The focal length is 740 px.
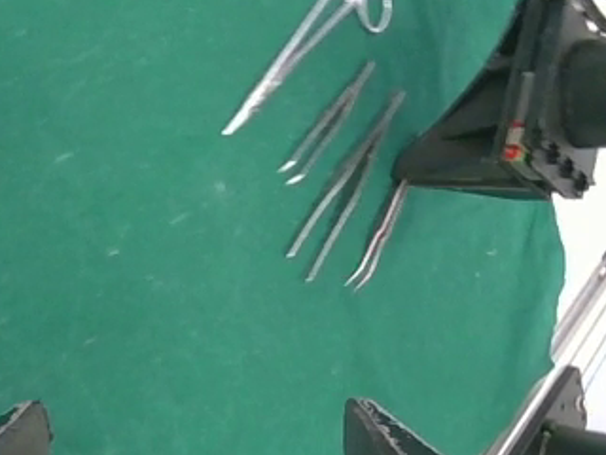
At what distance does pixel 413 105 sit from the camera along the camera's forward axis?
0.48 m

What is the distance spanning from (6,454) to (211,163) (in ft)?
0.78

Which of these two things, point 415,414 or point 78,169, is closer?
point 78,169

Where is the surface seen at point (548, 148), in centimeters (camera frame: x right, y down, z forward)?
(12.5, -4.0, 39.4)

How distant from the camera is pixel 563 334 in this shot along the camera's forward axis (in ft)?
2.27

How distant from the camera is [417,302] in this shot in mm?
483

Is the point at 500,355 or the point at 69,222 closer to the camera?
the point at 69,222

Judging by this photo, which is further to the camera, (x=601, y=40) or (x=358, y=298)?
(x=358, y=298)

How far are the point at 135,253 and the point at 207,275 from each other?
0.04m

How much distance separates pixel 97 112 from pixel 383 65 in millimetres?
210

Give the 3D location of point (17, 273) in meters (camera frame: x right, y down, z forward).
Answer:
(-0.105, 0.017, 0.263)

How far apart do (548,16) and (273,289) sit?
198 millimetres

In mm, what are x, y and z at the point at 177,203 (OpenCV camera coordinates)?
(-56, -10, 324)

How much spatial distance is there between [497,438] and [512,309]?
0.333ft

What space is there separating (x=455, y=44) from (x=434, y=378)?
8.85 inches

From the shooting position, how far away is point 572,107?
38.7 centimetres

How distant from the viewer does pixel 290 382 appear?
1.261ft

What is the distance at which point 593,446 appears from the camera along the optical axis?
599 millimetres

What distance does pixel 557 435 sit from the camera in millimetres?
624

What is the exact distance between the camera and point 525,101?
1.271 ft

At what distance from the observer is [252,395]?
0.36m

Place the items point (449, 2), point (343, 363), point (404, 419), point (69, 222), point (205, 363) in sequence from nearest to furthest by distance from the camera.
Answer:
point (69, 222), point (205, 363), point (343, 363), point (404, 419), point (449, 2)

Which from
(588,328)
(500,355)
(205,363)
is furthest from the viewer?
(588,328)
